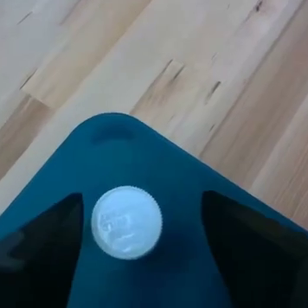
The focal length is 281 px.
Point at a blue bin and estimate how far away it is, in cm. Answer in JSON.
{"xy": [121, 144], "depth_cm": 11.8}
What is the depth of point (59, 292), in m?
0.078
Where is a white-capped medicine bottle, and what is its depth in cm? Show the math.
Position in the image: (126, 222)
Edges: (126, 185), (126, 260)
Size in the image = 260 - 185 = 75 px
Actual size ≈ 2.6 cm
Depth = focal length * actual size / size in the image = 281 * 2.6 / 75 = 9.7 cm
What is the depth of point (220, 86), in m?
0.186
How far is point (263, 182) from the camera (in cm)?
16.0
